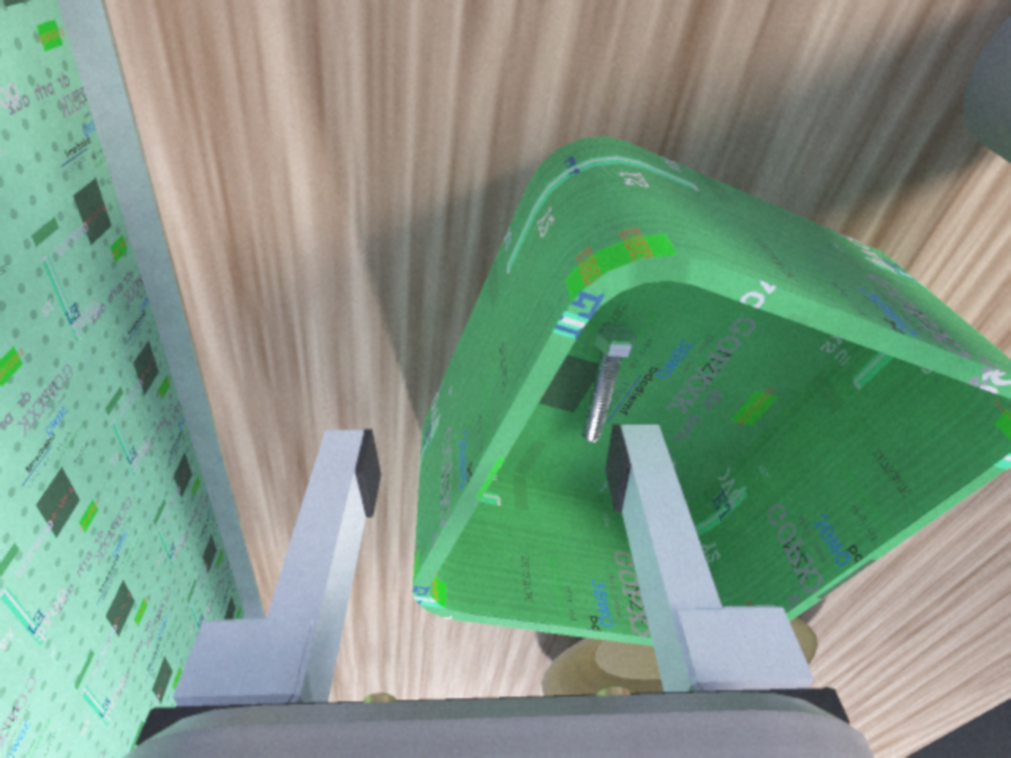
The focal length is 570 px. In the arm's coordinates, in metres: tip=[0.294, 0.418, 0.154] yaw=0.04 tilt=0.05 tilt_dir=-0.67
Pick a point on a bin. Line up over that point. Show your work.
Bin: pixel (724, 390)
Spot straight below the gripper: (483, 309)
Gap right in the image ~ 0.096 m
Gap up in the image ~ -0.042 m
Image right, in the arm's axes = (cos(yaw), sin(yaw)) = (cos(0.04), sin(0.04)) = (0.999, 0.040)
Image up, in the arm's axes = (-sin(yaw), cos(yaw)) = (-0.040, 0.999)
Move = gap right * image right + gap up * image up = 0.096 * (0.999, 0.040) + (-0.042) * (-0.040, 0.999) = (0.098, -0.038) m
Target = tip + move = (0.294, 0.418) + (0.098, -0.038) = (0.392, 0.380) m
Length of the move = sqrt(0.098**2 + (-0.038)**2) = 0.105 m
Already lined up (within 0.02 m)? 0.105 >= 0.02, so no
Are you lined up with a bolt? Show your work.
Bolt: pixel (605, 375)
Spot straight below the gripper: (483, 309)
Gap right in the image ~ 0.044 m
Gap up in the image ~ -0.023 m
Image right, in the arm's axes = (cos(yaw), sin(yaw)) = (cos(0.04), sin(0.04)) = (0.999, 0.040)
Image up, in the arm's axes = (-sin(yaw), cos(yaw)) = (-0.040, 0.999)
Move = gap right * image right + gap up * image up = 0.044 * (0.999, 0.040) + (-0.023) * (-0.040, 0.999) = (0.045, -0.021) m
Target = tip + move = (0.294, 0.418) + (0.045, -0.021) = (0.339, 0.397) m
Length of the move = sqrt(0.045**2 + (-0.021)**2) = 0.050 m
Lined up (within 0.02 m)? 0.050 >= 0.02, so no
